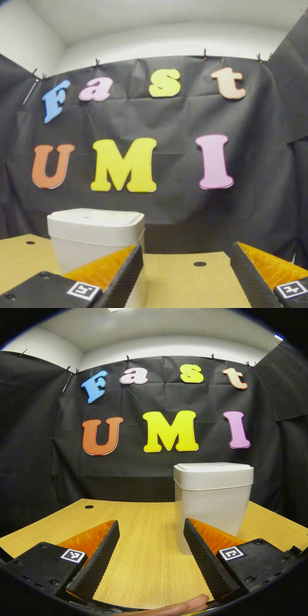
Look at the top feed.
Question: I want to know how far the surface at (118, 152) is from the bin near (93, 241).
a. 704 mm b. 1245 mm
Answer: a

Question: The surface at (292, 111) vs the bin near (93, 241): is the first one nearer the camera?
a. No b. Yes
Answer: a

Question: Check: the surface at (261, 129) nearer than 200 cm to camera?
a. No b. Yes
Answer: b

